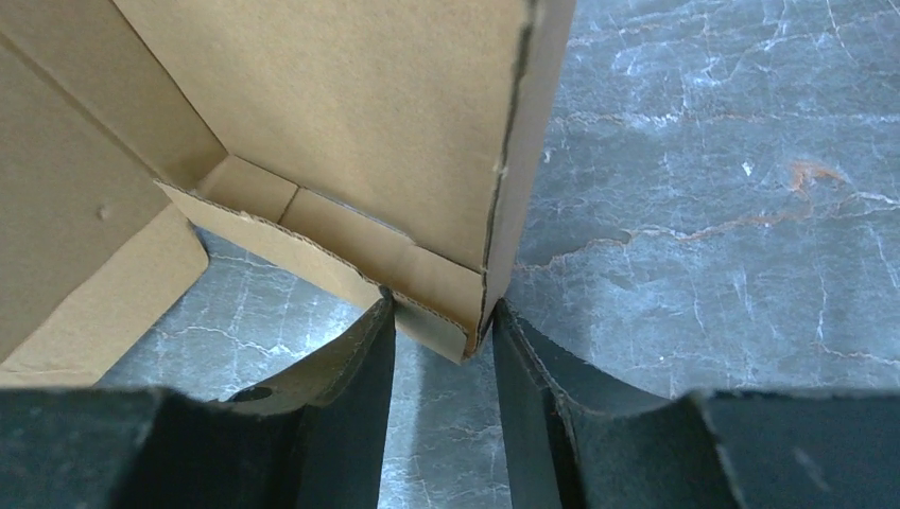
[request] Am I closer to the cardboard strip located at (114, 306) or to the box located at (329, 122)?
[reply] The box.
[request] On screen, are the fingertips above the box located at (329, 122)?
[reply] No.
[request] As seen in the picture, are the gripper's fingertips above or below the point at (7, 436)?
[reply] Above.
